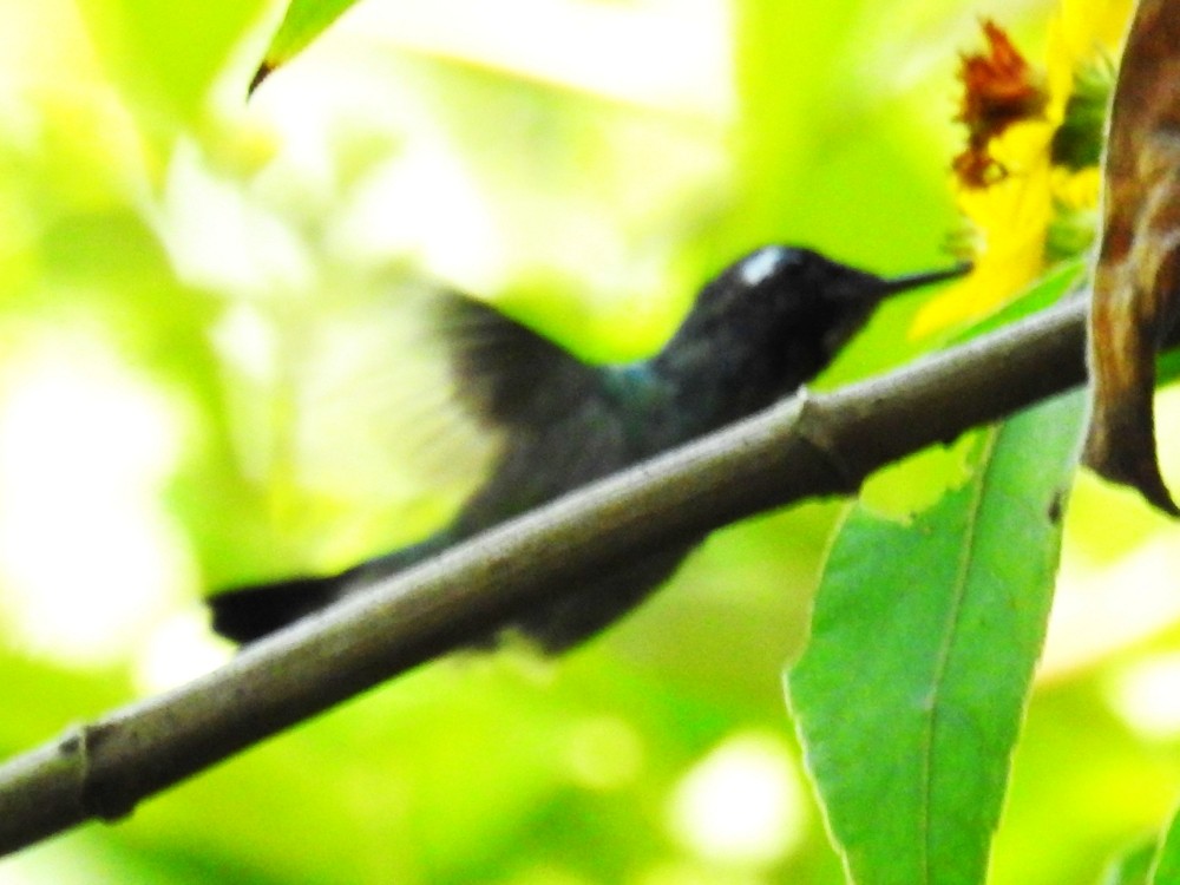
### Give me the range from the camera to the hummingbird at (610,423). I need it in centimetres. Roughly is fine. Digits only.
27

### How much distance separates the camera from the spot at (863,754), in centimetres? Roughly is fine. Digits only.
20

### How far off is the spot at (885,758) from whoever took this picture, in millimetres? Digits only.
198

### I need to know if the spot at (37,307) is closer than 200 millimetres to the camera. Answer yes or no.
No.

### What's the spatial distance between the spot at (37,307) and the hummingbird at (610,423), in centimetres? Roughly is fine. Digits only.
11

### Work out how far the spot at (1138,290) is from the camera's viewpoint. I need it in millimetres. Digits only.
162

